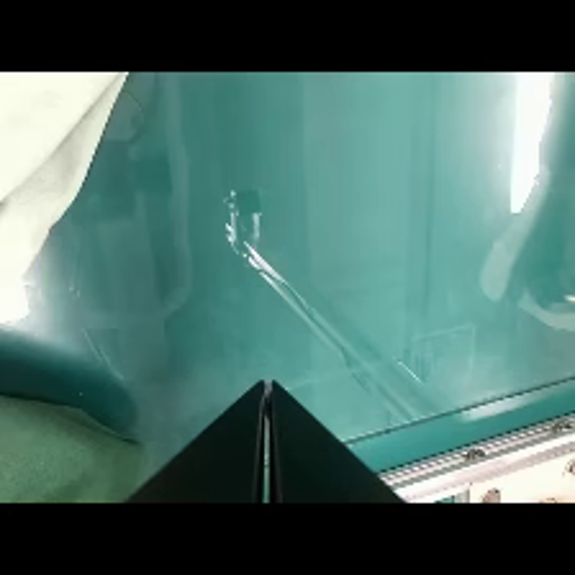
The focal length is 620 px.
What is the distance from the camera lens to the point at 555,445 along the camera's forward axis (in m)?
0.417

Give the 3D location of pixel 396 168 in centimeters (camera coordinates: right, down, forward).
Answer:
(6.5, -6.6, 31.2)

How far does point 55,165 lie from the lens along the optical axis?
0.238m

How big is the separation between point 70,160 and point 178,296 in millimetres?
89

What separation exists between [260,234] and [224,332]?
54mm

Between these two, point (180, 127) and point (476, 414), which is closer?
point (180, 127)

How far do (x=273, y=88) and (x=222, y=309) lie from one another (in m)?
0.110

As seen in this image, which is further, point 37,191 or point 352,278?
point 352,278

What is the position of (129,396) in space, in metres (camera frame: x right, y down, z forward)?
(-0.071, 0.051, 0.317)

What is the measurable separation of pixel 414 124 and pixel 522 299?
0.133 m

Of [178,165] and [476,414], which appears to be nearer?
[178,165]

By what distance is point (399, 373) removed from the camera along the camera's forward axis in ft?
1.192

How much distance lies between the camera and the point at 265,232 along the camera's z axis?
30.5 centimetres

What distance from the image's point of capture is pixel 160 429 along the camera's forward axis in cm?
33.0

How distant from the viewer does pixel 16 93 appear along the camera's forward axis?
0.221m

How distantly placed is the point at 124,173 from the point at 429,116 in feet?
0.499

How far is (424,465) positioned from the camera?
15.54 inches

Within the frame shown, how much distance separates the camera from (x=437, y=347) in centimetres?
36.5

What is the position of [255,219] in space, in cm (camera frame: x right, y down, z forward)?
(-0.6, -3.8, 30.1)

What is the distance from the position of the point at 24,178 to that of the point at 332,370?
0.637 feet

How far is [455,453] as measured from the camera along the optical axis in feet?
1.309
